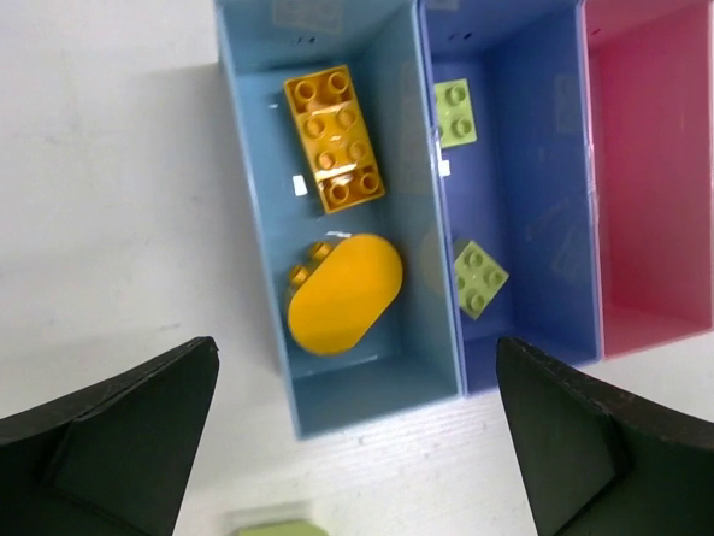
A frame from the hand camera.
Suppose the yellow-orange block at [322, 96] gets carried past the green brick at [453, 95] to its far side. Would it go right or left across the image? -> right
If the green brick at [453, 95] were moved farther out on its current side of the gripper, which way would it go in the image, right or left? -> right
